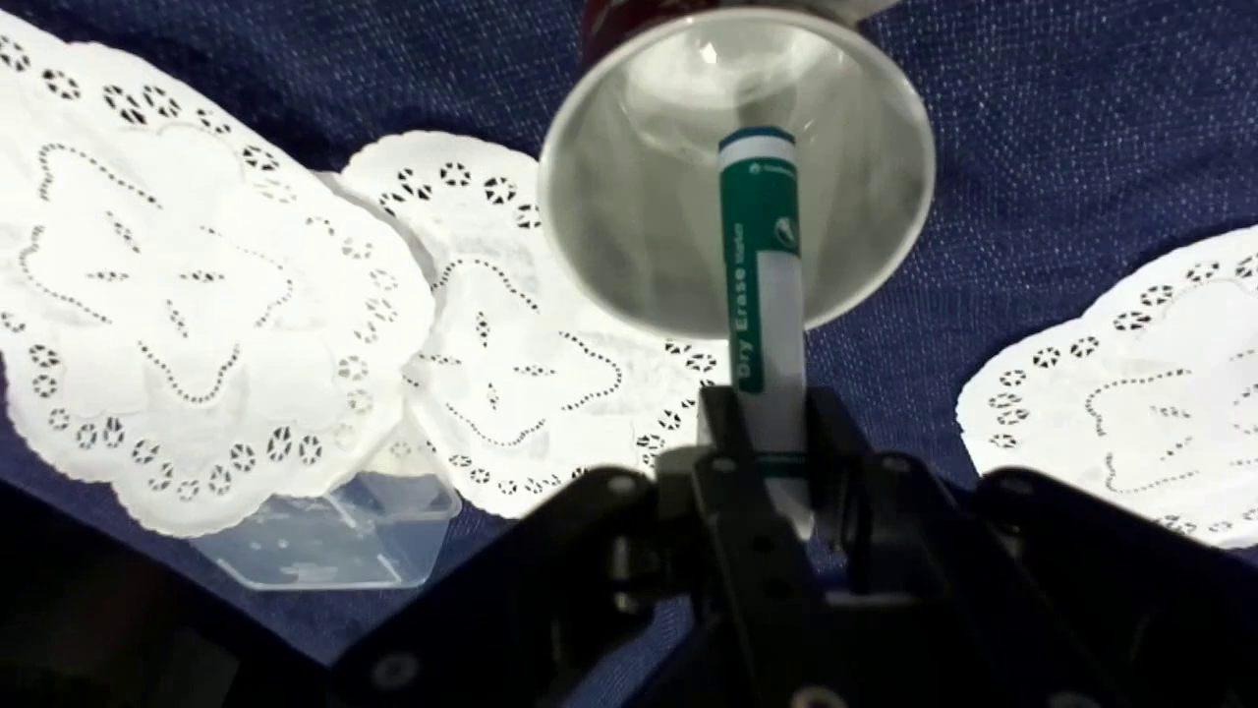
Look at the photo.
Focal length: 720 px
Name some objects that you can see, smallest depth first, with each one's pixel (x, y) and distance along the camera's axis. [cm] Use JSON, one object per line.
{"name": "white paper doily", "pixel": [194, 324], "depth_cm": 33.6}
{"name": "white paper doily", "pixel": [1145, 402], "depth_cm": 34.5}
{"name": "white paper doily", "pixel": [522, 385], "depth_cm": 35.8}
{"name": "clear plastic container", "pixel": [374, 531], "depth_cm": 37.3}

